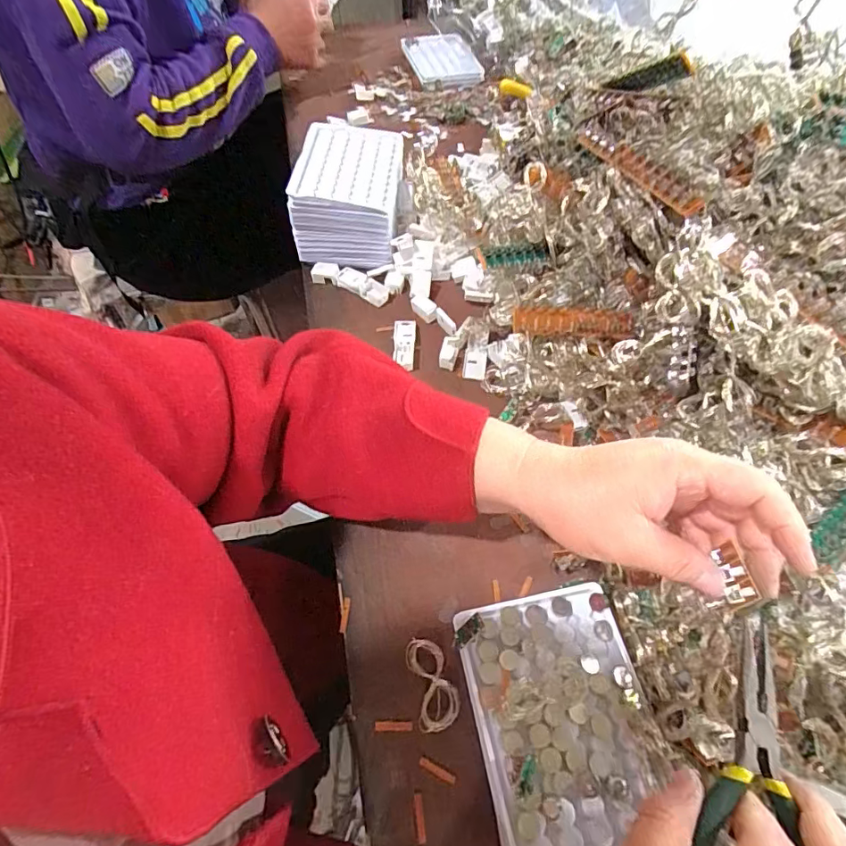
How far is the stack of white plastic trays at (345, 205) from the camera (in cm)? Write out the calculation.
Opposite edges: (343, 122), (343, 267)
True size: about 14.7 cm
Size in the image = 267 - 122 = 145 px
Focal length: about 500 px
Depth = focal length * true size / size in the image = 500 * 14.7 / 145 = 50.7 cm
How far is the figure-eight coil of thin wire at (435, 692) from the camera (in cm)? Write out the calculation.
Opposite edges: (422, 638), (441, 732)
True size: about 5.9 cm
Size in the image = sqrt((441 - 422)^2 + (732 - 638)^2) = 96 px
Depth = focal length * true size / size in the image = 500 * 5.9 / 96 = 30.7 cm
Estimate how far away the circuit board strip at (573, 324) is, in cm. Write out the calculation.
Opposite edges: (512, 320), (634, 325)
True size: about 10.2 cm
Size in the image = sqrt((634 - 512)^2 + (325 - 320)^2) = 122 px
Depth = focal length * true size / size in the image = 500 * 10.2 / 122 = 41.8 cm
